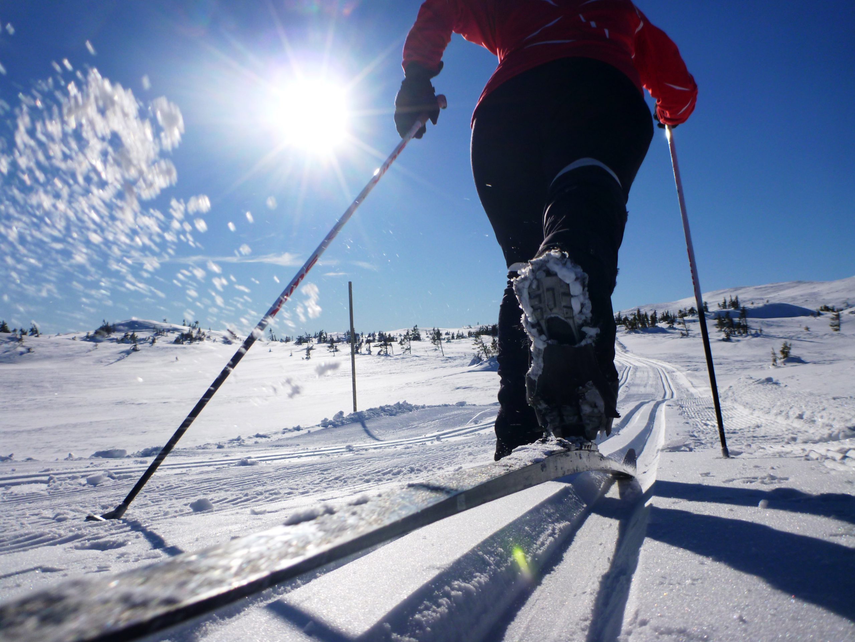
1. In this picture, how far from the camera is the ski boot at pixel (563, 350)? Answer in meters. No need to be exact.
about 0.70 m
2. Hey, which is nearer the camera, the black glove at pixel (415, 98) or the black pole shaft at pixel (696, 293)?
the black glove
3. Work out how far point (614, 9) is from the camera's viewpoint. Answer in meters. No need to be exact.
about 0.98 m
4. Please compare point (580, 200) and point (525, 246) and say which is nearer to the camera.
point (580, 200)
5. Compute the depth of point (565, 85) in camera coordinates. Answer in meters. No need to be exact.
about 0.91 m
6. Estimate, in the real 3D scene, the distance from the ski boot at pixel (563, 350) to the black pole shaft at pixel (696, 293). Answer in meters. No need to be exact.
about 1.41 m
